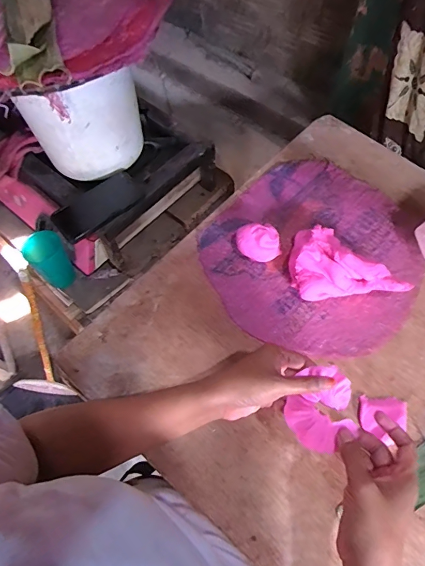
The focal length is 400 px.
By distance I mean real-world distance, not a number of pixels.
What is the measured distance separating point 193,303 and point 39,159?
1.628ft

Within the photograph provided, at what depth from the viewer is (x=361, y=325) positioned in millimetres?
575

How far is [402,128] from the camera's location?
700 mm

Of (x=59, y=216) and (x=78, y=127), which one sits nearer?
(x=78, y=127)

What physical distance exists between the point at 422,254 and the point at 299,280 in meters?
0.211

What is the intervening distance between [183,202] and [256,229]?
405 mm

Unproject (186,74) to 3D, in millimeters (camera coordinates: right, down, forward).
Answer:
(-68, -545, 1048)

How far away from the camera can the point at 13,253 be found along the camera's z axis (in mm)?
961

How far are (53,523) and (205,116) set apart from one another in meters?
1.002

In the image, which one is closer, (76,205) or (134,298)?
(134,298)

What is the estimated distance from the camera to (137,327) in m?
0.575

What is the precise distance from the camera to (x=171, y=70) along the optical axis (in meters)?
1.074

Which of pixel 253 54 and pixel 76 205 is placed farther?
pixel 253 54

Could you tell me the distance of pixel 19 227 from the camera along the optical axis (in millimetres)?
927

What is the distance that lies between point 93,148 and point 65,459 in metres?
0.541

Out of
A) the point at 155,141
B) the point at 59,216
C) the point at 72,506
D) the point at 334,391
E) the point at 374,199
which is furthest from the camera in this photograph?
the point at 155,141

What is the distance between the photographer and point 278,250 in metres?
0.599

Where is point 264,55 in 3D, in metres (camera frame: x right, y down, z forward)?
(0.131, -0.567, 1.000)

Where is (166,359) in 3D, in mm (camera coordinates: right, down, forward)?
(-62, 105, 547)

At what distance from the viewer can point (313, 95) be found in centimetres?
94.6

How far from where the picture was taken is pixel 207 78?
3.353 ft

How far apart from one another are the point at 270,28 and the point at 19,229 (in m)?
0.747

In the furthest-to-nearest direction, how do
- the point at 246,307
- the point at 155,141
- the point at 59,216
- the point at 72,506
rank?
the point at 155,141
the point at 59,216
the point at 246,307
the point at 72,506
